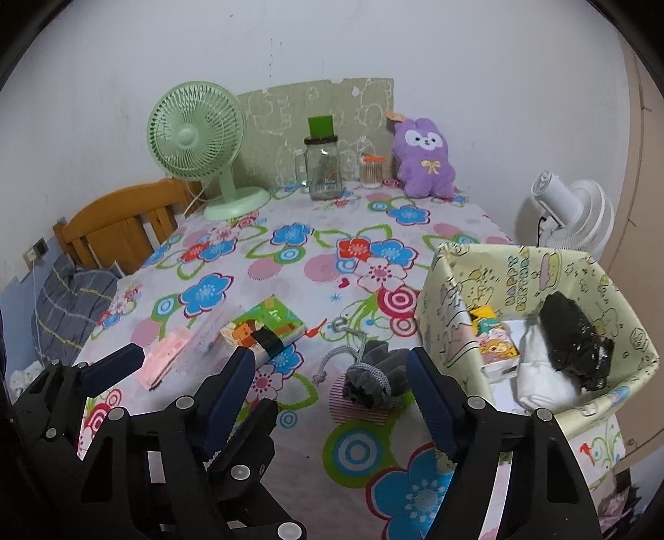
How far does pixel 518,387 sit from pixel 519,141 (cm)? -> 73.2
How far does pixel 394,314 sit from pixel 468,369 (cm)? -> 16.0
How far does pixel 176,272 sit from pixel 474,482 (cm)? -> 45.3
